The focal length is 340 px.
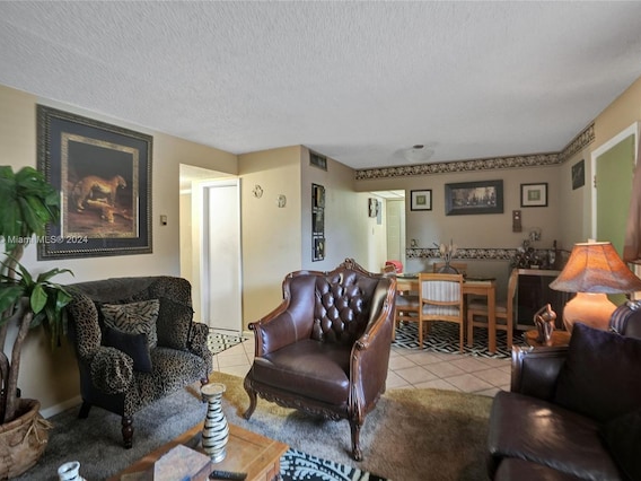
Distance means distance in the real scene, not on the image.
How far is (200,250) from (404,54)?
3715 millimetres

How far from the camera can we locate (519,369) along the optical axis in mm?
1859

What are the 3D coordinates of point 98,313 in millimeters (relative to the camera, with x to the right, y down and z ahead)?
(-1613, 528, 2383)

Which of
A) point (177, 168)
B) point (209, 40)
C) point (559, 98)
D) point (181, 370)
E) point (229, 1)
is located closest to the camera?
point (229, 1)

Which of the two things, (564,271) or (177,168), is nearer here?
(564,271)

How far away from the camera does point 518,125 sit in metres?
3.54

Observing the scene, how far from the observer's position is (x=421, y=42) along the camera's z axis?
1918mm

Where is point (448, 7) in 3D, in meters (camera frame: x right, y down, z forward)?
(0.60, -1.10, 1.63)

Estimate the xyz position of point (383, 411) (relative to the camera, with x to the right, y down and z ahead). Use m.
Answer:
(0.45, 1.25, 2.51)

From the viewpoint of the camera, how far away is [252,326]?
2348mm

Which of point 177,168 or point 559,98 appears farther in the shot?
point 177,168

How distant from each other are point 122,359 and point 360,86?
7.95 feet

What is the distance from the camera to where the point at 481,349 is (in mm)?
3859

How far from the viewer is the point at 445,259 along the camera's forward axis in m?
5.36

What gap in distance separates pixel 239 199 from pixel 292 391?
295 cm

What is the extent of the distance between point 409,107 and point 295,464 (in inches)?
109

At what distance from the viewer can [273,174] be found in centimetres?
427

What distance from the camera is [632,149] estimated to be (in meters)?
2.54

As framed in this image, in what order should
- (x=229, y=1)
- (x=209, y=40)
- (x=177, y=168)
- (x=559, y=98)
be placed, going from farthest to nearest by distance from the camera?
(x=177, y=168) → (x=559, y=98) → (x=209, y=40) → (x=229, y=1)

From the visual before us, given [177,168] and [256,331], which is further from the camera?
[177,168]

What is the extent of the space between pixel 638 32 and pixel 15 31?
10.8 feet

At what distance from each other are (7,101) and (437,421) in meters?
3.71

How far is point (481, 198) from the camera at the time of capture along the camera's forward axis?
524 centimetres
